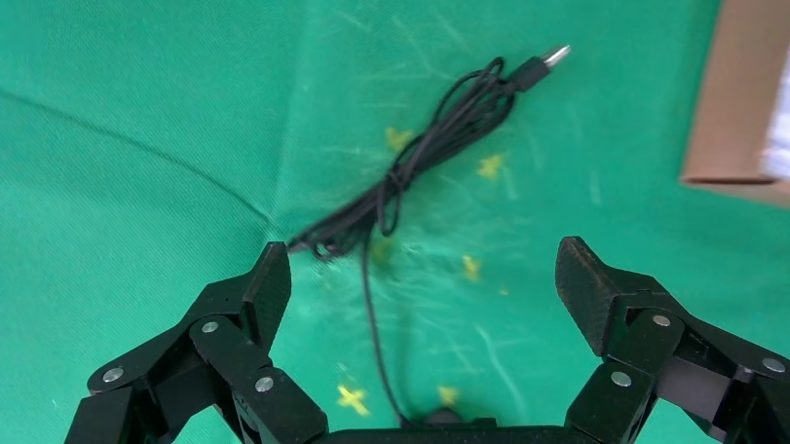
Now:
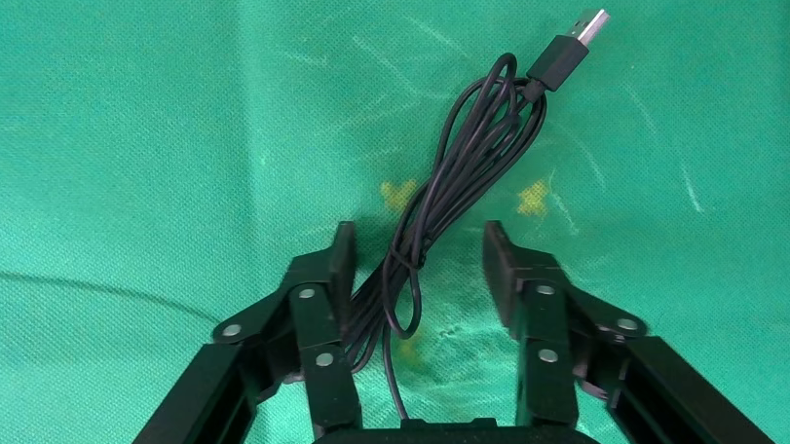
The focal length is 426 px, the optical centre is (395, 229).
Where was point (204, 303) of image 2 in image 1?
[232, 182]
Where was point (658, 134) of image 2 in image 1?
[582, 143]
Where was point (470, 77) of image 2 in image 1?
[467, 67]
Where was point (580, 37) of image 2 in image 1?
[546, 61]
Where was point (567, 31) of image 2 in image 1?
[540, 55]
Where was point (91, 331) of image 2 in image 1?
[138, 183]
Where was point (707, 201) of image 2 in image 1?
[603, 198]
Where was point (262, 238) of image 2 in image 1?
[291, 144]
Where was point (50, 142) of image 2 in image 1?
[141, 26]
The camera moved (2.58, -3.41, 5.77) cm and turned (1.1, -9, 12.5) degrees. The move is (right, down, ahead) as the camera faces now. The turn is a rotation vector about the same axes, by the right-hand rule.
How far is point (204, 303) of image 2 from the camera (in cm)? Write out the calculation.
Same point in image 1: (232, 182)
Lens distortion: small
Corrected for the turn = (232, 182) rotated by (-1.1, 9, -12.5) degrees = (300, 220)
Disparity in x = 300 - 204 = 96 px
Pixels from centre = 300 - 395 = -95 px
Depth = (focal length · move right - pixels from centre · move ahead) / disparity = (426 · 2.58 - (-95) · 5.77) / 96 = (1099.08 - (-548.15)) / 96 = 1647.23 / 96 = 17.2 cm
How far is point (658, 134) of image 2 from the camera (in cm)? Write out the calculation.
Same point in image 1: (582, 143)
Lens distortion: small
Corrected for the turn = (582, 143) rotated by (-1.1, 9, -12.5) degrees = (642, 96)
Disparity in y = 96 - 134 = -38 px
Pixels from centre = 96 - 229 = -133 px
Depth = (focal length · move down - pixels from centre · move ahead) / disparity = (426 · (-3.41) - (-133) · 5.77) / (-38) = (-1452.66 - (-767.41)) / (-38) = -685.25 / (-38) = 18.0 cm
